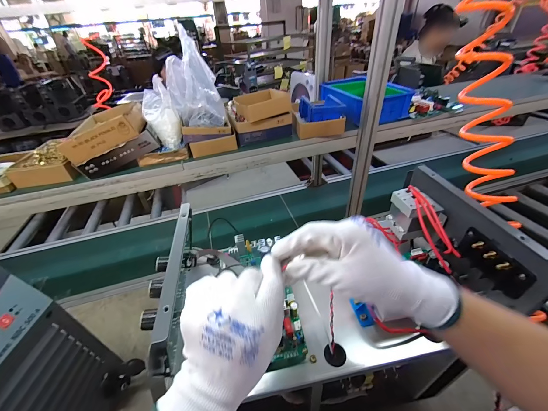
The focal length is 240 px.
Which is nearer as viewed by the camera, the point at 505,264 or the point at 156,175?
the point at 505,264

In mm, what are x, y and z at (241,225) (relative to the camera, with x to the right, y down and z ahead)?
(-144, 87, 1034)

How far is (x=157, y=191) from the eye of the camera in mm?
1343

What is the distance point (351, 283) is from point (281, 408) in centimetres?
49.1

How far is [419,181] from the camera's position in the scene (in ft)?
1.485

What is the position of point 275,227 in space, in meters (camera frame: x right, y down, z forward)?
(0.005, 0.095, 1.008)

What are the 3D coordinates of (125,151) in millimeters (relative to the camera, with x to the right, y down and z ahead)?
(-384, -139, 614)

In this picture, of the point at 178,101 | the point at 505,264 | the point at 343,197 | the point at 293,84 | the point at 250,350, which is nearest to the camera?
the point at 250,350

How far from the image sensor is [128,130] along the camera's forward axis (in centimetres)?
58.2

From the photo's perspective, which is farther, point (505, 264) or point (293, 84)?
point (293, 84)

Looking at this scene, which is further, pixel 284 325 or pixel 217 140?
pixel 217 140

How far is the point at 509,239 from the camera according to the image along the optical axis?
30.2cm

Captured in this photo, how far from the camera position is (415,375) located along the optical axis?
1.618 feet

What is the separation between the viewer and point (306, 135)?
73.4 cm

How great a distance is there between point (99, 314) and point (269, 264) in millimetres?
835

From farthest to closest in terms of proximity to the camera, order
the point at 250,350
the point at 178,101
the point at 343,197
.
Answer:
the point at 343,197 > the point at 178,101 > the point at 250,350

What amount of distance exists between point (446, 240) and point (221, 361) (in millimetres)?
331

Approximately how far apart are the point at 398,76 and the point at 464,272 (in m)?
1.507

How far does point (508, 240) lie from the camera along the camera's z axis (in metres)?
0.302

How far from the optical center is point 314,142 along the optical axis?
2.446 feet

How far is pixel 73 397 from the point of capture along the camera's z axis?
0.441 metres

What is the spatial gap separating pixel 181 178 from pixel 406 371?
71.7 centimetres

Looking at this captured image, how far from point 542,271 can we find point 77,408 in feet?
2.513
